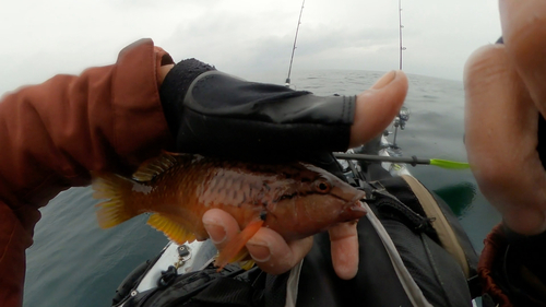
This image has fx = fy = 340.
Operator: So how far away from us is the black glove in this picture, in centimeters?
Robot: 22.8 cm
